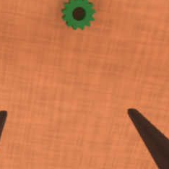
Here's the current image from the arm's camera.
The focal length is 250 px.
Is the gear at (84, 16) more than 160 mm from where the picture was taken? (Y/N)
Y.

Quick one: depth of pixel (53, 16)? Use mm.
~245 mm.

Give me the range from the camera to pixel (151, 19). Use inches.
~10.4 in.

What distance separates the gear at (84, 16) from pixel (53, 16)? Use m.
~0.033 m.

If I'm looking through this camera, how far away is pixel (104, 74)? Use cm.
~27.8 cm.

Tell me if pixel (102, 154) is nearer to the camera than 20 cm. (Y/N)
N.

